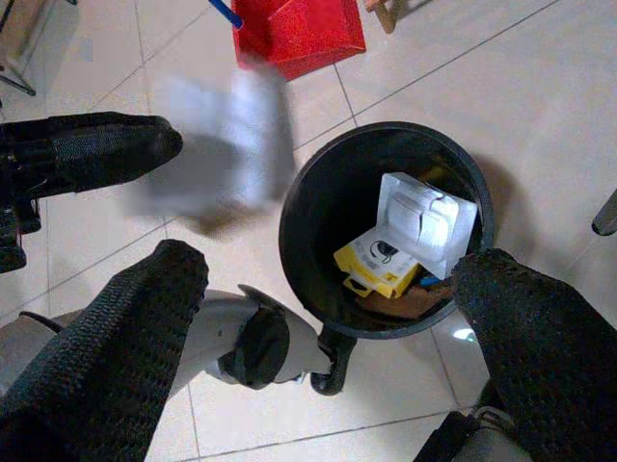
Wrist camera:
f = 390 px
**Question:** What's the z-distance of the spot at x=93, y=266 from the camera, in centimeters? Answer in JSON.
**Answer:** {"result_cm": 113.2}

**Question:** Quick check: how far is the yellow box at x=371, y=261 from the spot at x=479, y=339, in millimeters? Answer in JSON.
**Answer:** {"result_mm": 495}

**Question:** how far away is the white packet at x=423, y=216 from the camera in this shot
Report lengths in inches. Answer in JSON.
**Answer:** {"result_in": 20.7}

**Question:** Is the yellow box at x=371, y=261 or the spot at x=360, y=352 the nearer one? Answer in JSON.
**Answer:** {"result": "yellow box at x=371, y=261"}

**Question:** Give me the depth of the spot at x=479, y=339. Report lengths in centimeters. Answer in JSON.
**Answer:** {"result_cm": 8.8}

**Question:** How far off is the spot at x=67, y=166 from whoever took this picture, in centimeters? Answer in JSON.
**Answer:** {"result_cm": 16.7}

